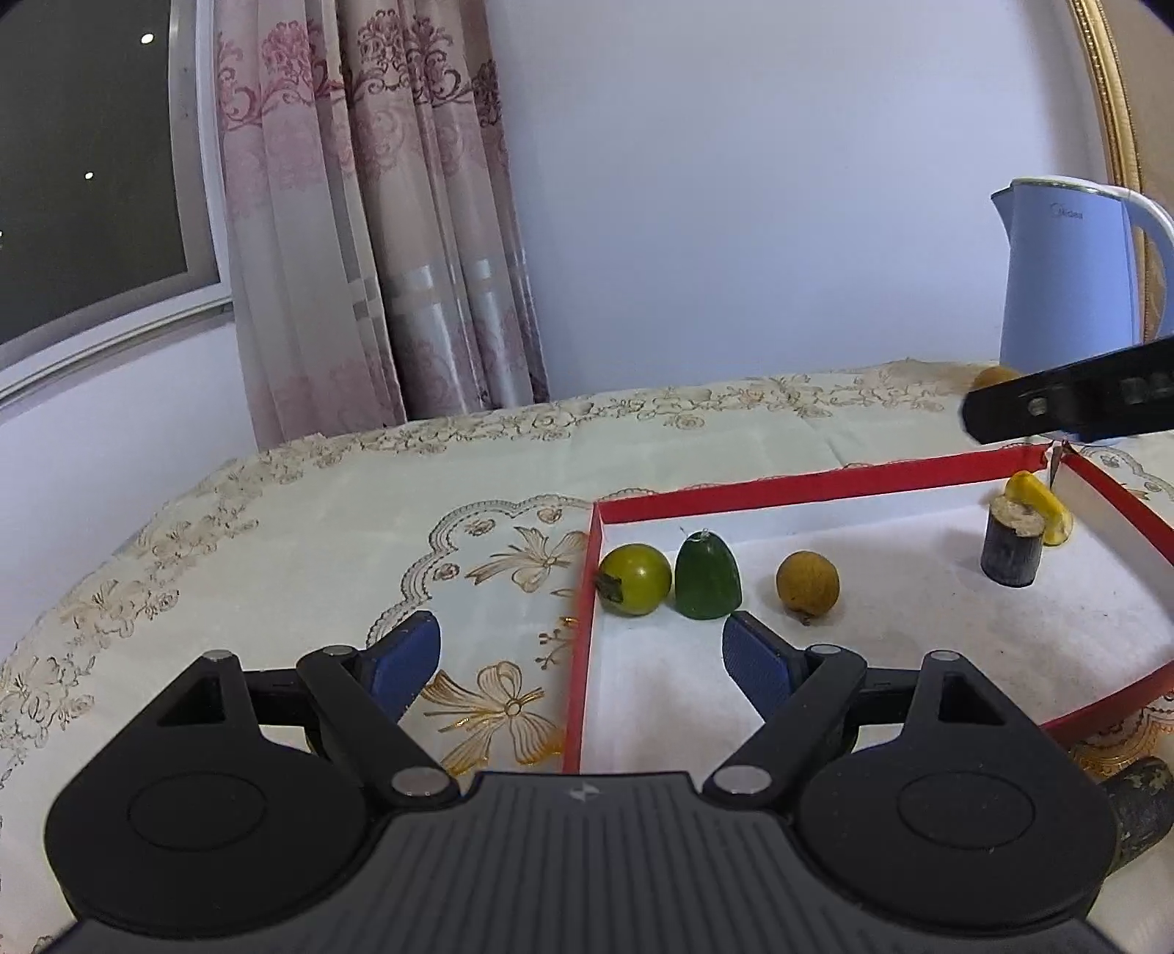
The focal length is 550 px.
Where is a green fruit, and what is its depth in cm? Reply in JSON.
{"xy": [633, 577], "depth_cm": 24.9}
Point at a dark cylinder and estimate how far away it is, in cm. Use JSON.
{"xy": [1012, 544], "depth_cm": 21.0}
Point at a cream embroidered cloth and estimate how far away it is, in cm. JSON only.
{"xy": [315, 541], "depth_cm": 38.7}
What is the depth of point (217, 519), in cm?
45.7
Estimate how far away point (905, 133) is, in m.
0.815
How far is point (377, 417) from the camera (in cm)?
83.4
